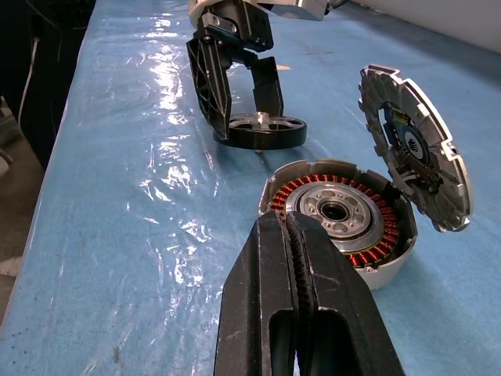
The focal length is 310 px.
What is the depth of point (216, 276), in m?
0.185
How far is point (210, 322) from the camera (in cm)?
16.6
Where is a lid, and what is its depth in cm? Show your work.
Position in the image: (411, 135)
Endpoints: (371, 65), (460, 230)
Span in the image = sqrt((460 - 371)^2 + (230 - 65)^2) = 187 px
Actual span: about 8.8 cm
Distance = focal length * actual span / span in the image = 310 * 8.8 / 187 = 14.6 cm
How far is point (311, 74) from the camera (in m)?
0.435
